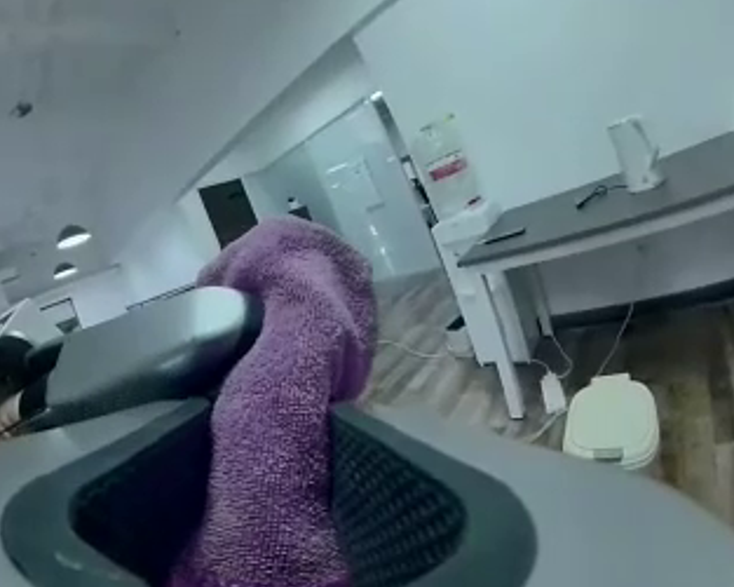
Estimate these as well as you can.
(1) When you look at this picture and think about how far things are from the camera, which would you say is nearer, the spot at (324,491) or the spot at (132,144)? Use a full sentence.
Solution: In the comparison between the spot at (324,491) and the spot at (132,144), the closer to the camera is the spot at (324,491).
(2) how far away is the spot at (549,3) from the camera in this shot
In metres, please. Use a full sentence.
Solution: In this image, the depth of the spot at (549,3) is roughly 1.35 metres.
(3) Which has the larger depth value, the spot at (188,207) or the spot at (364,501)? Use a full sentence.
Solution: Between the spot at (364,501) and the spot at (188,207), the one that lies farther from the camera is the spot at (188,207).
